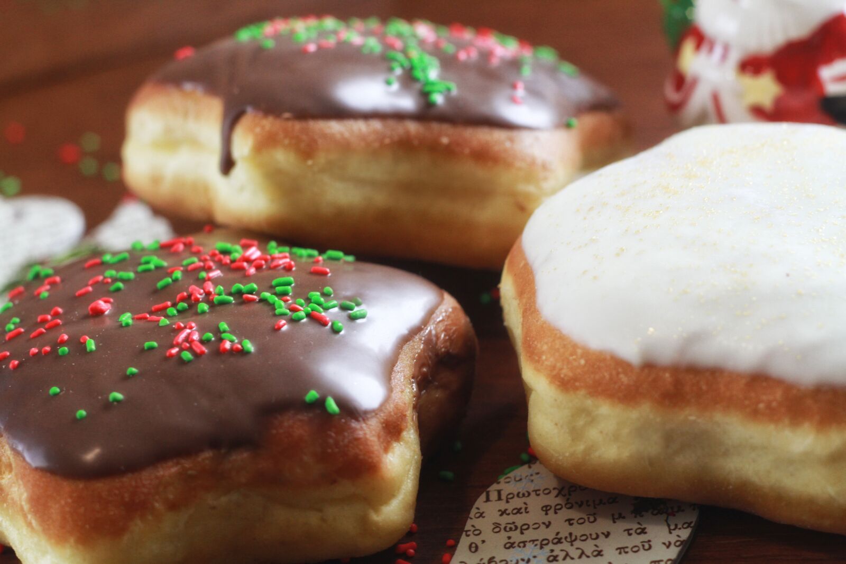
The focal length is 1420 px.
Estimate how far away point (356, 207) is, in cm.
25.2
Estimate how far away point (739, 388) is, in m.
0.20
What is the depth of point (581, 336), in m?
0.20
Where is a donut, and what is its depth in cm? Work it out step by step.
Pixel: (370, 135)
Opposite edges: (126, 135), (627, 138)
Size in pixels = sqrt((627 - 126)**2 + (138 - 135)**2) = 501 px
Physical size ~ 9.0 cm
Depth = focal length * physical size / size in pixels = 1420 * 9.0 / 501 = 25.5 cm
